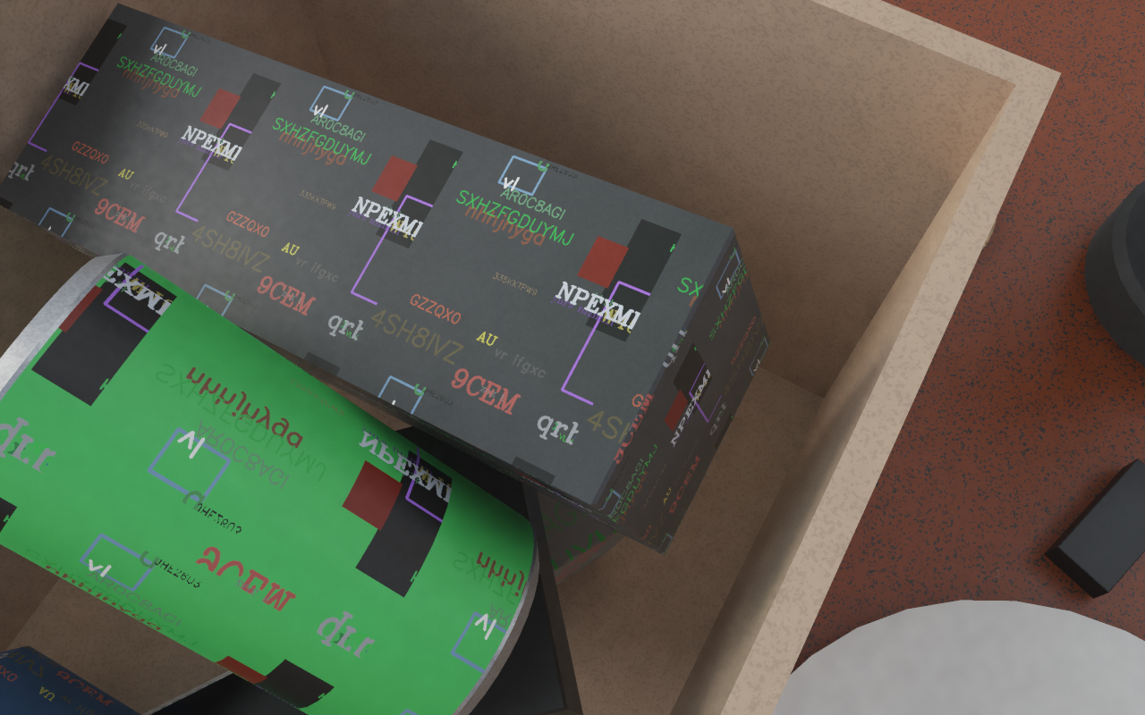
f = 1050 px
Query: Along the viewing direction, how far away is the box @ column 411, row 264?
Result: 24.6 cm
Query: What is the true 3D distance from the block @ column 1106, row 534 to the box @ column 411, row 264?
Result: 32.4 cm
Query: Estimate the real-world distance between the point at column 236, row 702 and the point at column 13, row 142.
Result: 22.1 cm
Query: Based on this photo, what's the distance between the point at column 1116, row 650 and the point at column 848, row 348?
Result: 15.6 cm
